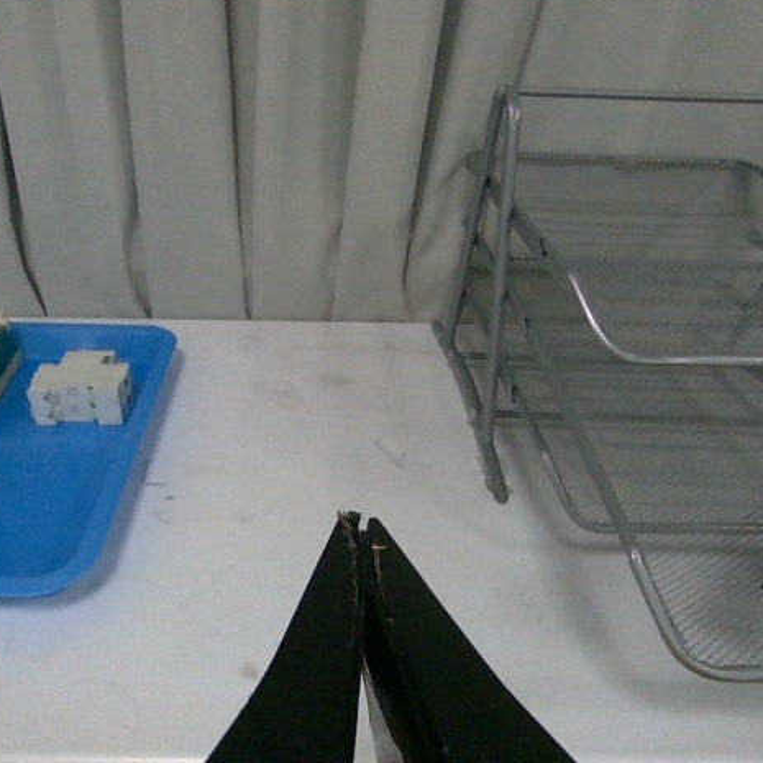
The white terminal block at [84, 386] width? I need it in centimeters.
about 8.2 cm
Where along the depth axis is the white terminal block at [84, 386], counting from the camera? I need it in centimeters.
about 54.3 cm
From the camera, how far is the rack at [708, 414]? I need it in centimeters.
about 58.1 cm
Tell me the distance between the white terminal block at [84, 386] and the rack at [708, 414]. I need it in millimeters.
about 547 mm
